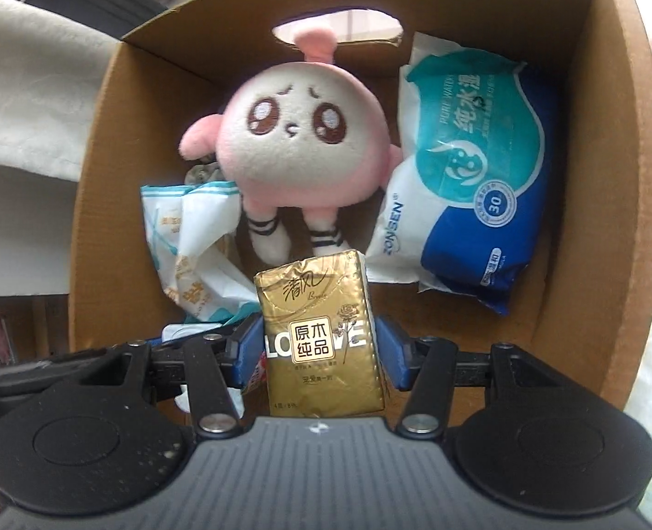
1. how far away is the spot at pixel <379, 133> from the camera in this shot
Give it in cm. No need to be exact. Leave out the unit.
16
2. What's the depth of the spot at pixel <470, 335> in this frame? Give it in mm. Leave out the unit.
193
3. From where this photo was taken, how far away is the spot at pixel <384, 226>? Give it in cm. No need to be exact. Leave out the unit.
17
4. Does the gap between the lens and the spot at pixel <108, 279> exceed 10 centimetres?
yes
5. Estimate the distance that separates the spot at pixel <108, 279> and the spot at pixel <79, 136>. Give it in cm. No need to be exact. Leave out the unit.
44
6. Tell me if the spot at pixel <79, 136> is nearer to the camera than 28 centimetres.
no
